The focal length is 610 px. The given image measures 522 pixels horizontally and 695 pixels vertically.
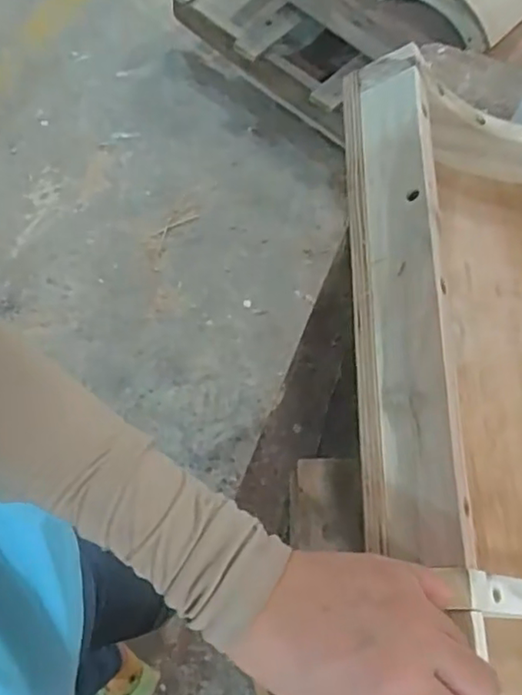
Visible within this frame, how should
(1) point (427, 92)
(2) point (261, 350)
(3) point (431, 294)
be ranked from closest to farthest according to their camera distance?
(3) point (431, 294)
(1) point (427, 92)
(2) point (261, 350)

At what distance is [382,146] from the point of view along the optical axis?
1.403ft

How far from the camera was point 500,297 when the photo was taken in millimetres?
490

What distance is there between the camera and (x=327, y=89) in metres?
1.58

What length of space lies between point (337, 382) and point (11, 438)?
278 millimetres

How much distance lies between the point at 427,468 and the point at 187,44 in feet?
5.69

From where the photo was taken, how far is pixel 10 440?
0.26 meters

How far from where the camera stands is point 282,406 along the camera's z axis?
0.47 metres

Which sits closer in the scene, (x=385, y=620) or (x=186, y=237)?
(x=385, y=620)

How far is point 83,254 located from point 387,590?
4.459 ft

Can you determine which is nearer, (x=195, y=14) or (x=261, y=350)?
(x=261, y=350)

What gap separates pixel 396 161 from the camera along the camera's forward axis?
1.367 feet

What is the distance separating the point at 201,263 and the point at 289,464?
1.10m

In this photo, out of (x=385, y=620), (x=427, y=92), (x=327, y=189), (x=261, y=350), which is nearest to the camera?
(x=385, y=620)

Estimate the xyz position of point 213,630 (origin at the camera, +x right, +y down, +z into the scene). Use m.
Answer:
(-0.021, 0.123, 0.253)

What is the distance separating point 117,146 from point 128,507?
150.8 centimetres

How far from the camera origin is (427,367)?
0.35 metres

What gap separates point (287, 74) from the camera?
161.9 cm

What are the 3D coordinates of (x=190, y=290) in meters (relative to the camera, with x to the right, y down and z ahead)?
(-0.171, -0.130, 1.462)

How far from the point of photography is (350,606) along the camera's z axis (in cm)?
25.0

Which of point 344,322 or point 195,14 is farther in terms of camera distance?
point 195,14

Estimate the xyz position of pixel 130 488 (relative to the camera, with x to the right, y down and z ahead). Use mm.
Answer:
(-57, 62, 257)

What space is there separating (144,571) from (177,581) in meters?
0.01
